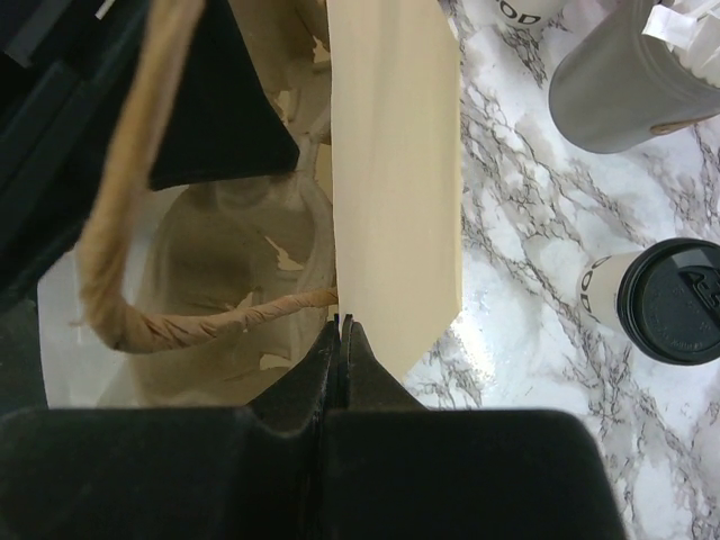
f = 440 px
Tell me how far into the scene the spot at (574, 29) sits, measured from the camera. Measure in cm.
Seen from the camera, the spot at (574, 29) lies at a depth of 40.8 cm.
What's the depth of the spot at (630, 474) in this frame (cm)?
The distance between the lens and the spot at (630, 474) is 42.5 cm.
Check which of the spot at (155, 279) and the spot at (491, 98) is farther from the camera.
In terms of distance to the camera, between the spot at (155, 279) and the spot at (491, 98) the larger belongs to the spot at (491, 98).
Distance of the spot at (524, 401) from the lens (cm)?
The camera sees the spot at (524, 401) at a depth of 42.5 cm.
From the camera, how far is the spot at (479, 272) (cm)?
From the viewpoint of this photo, the spot at (479, 272) is 42.1 cm away.
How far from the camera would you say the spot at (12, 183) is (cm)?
Relative to the camera, the spot at (12, 183) sits at a depth of 7.5 cm.
